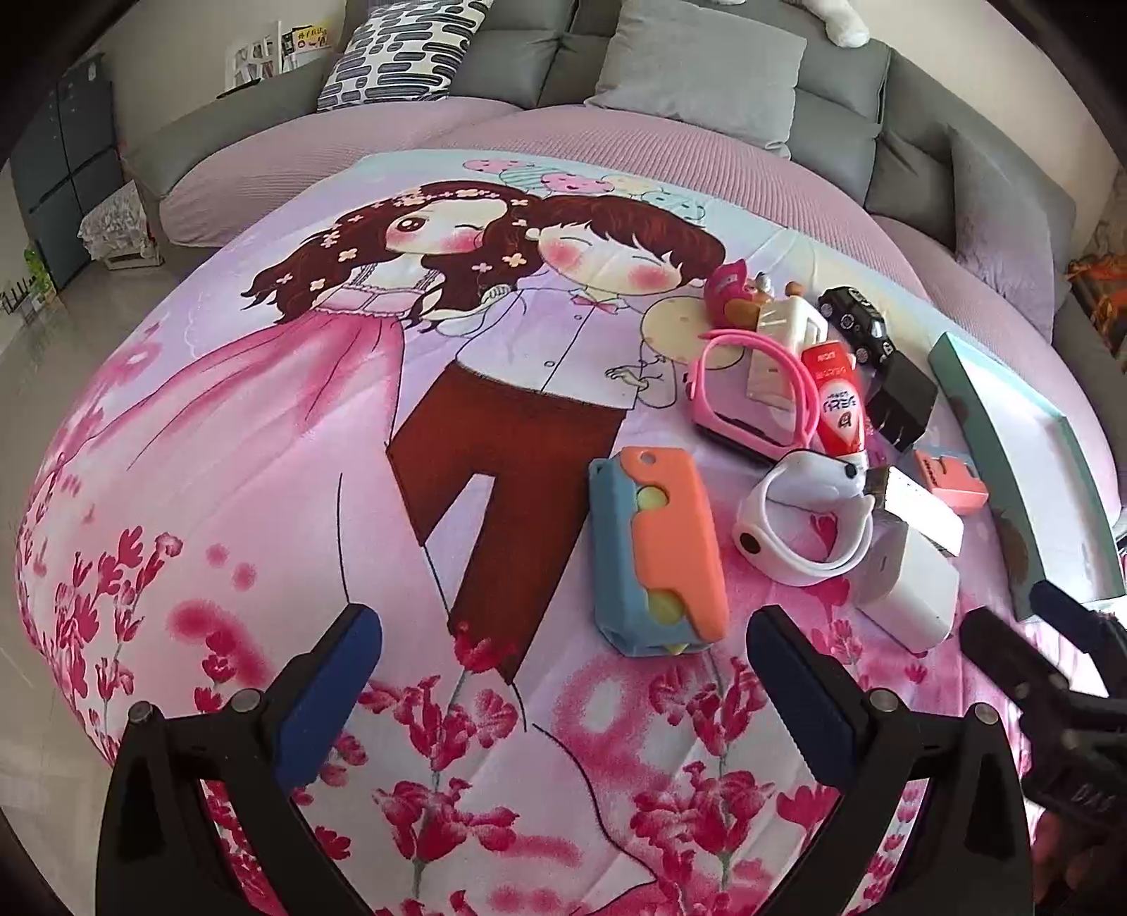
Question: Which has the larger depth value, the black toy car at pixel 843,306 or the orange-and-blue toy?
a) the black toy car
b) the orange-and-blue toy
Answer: a)

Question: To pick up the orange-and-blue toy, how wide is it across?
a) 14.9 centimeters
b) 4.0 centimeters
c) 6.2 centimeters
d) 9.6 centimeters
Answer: b)

